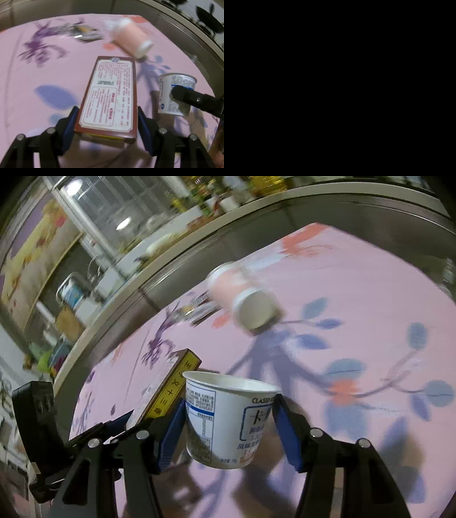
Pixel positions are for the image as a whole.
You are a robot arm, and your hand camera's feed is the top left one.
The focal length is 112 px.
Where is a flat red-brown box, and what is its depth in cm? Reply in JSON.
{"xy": [110, 95], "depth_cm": 11.3}
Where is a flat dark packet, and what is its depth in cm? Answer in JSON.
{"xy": [86, 32], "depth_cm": 22.9}
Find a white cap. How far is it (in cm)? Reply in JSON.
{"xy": [144, 49], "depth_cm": 21.3}
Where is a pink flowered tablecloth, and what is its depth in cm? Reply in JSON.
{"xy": [14, 86], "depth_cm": 13.6}
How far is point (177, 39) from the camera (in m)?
0.587
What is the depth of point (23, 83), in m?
0.144
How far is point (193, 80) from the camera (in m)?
0.116
